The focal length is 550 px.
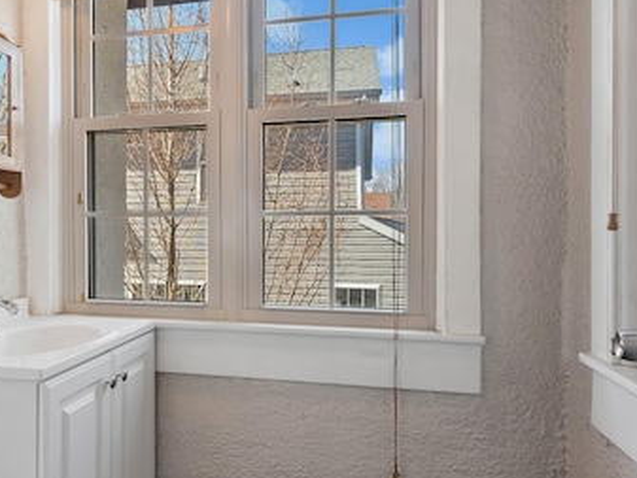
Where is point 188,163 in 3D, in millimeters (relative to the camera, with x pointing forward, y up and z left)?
(1804, 253, 442)

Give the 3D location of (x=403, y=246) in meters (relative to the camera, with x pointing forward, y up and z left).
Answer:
(1.74, -0.02, -0.24)

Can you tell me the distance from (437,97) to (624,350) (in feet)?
3.17

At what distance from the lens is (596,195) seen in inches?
55.8

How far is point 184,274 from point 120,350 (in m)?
0.43

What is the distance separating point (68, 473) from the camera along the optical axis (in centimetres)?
117

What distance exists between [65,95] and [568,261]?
164cm

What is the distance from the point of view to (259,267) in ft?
5.84

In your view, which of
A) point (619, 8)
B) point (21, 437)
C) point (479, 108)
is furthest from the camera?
point (479, 108)

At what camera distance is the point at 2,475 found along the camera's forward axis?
107cm

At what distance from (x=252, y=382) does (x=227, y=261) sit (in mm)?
385

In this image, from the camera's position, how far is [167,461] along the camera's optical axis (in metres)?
1.72

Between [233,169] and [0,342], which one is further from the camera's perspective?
[233,169]

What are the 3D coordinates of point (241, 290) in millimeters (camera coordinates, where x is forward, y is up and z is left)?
(1778, -165, 259)

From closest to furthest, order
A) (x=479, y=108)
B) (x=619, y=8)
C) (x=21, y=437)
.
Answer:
(x=21, y=437), (x=619, y=8), (x=479, y=108)

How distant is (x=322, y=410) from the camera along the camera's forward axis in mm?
1663

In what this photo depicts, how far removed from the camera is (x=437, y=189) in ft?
5.54

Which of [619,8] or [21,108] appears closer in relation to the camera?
[619,8]

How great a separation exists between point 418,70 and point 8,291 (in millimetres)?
1453

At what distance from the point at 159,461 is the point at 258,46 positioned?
1375 millimetres

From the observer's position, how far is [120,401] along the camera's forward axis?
4.70 feet

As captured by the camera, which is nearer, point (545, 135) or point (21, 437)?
point (21, 437)

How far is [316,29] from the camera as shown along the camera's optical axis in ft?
5.81
